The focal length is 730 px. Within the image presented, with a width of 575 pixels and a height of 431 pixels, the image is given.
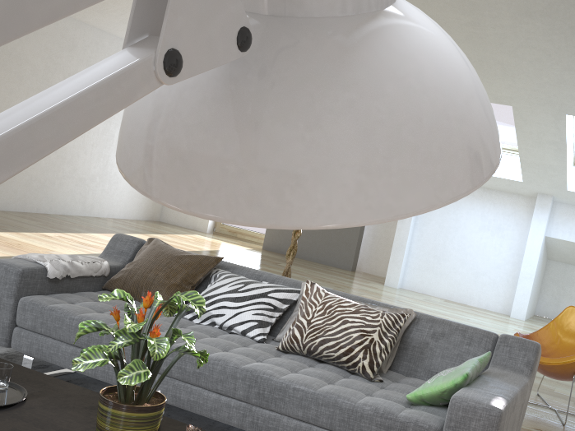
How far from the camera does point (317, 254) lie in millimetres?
11614

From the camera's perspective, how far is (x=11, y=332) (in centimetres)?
365

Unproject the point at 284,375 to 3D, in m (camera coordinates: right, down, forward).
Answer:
(-0.01, 0.67, 3.04)

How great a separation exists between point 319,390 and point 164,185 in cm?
275

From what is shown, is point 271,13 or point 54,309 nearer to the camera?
point 271,13

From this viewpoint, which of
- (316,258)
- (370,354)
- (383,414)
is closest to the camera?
(383,414)

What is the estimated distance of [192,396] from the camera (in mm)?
3166

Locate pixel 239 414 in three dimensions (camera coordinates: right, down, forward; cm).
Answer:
(-20, 83, 306)

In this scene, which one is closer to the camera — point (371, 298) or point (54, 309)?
point (54, 309)

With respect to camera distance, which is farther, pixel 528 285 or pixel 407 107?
pixel 528 285

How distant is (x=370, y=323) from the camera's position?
3292mm

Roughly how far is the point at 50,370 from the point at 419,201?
3907mm

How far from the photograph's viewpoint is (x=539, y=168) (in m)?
8.80

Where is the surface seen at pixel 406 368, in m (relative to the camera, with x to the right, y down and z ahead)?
(0.57, 0.73, 3.45)

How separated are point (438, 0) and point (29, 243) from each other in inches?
188

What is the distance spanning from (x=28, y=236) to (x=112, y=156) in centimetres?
373

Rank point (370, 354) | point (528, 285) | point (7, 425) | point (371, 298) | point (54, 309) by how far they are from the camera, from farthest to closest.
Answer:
point (528, 285) → point (371, 298) → point (54, 309) → point (370, 354) → point (7, 425)

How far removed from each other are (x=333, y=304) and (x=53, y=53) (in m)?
8.37

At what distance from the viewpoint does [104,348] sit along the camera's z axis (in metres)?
2.25

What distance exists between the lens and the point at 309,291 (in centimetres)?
354

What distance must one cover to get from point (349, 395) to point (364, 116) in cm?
276

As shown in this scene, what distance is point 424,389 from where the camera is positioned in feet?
9.47

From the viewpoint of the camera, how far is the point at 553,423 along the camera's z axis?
454cm
